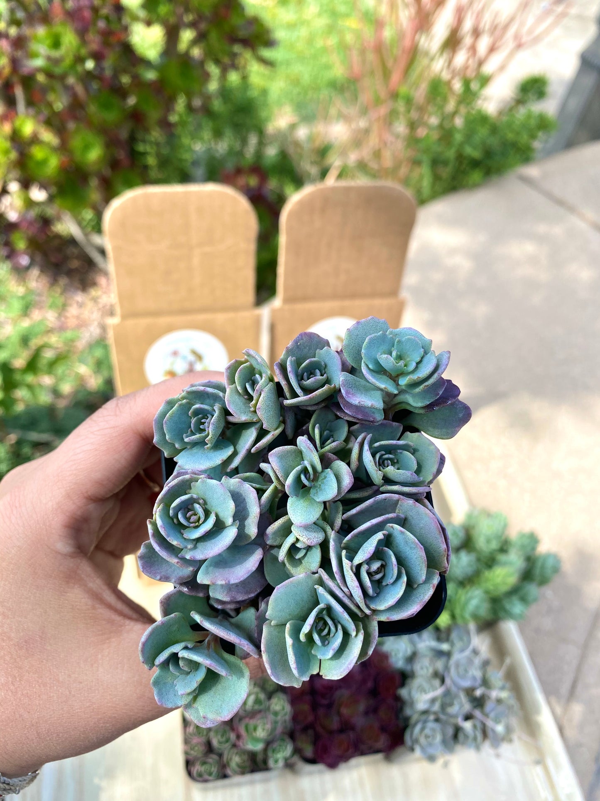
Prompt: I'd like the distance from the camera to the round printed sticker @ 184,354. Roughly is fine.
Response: Maybe 439 millimetres.

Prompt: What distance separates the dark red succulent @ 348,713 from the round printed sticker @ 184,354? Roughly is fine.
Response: Around 204 millimetres.

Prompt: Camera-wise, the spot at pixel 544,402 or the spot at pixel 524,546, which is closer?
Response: The spot at pixel 524,546 is the nearer one.

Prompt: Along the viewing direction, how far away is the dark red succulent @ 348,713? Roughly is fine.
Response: Roughly 347 millimetres from the viewpoint.

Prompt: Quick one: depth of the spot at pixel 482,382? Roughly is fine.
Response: It's roughly 598 millimetres from the lens.

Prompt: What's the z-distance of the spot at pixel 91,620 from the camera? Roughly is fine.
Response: It's 263 millimetres away.

